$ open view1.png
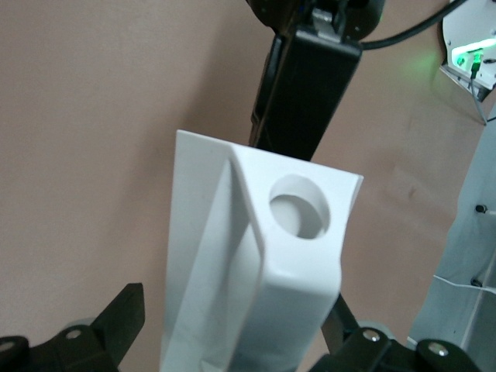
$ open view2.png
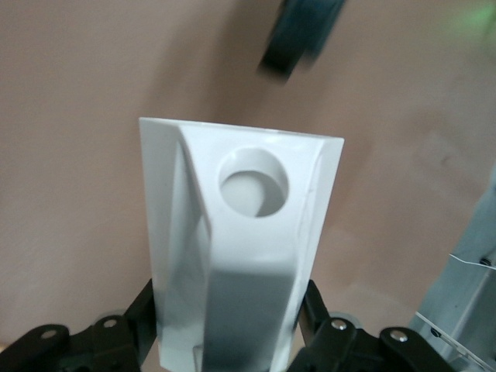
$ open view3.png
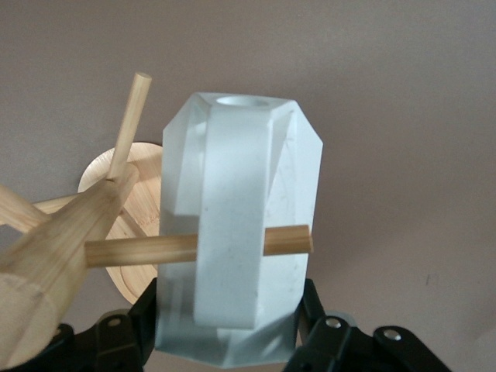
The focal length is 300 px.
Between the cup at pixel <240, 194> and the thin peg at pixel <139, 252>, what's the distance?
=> 1.6 inches.
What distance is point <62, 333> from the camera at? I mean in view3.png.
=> 4.1 inches.
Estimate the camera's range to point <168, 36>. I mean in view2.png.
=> 15.6 inches.
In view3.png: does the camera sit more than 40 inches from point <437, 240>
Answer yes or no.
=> No.
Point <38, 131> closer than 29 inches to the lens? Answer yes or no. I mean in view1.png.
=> Yes.
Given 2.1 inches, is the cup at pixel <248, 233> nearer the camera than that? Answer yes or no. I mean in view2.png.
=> No.
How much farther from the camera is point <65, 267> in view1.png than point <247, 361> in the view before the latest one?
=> 9.9 inches.
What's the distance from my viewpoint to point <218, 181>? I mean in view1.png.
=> 5.2 inches.
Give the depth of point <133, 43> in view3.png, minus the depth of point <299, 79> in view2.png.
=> -5.8 inches.
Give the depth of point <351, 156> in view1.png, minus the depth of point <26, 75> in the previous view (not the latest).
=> 8.8 inches.
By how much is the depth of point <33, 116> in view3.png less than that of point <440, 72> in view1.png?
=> 13.4 inches.
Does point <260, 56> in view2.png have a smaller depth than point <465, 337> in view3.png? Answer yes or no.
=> Yes.
